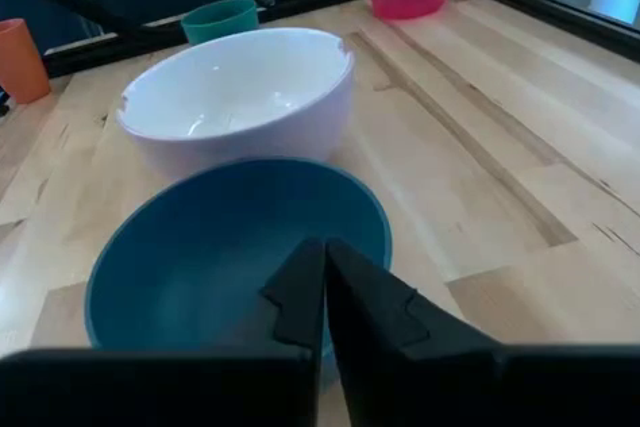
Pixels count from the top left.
<question>If the dark blue bowl at 195,252 were slid straight up to the top edge of the photo, would it still be in the left half?</question>
<answer>yes</answer>
<question>Taking x to grow rightward, would the offset dx = x_centre - x_object for the dark blue bowl at 195,252 be negative or positive?</question>
<answer>positive</answer>
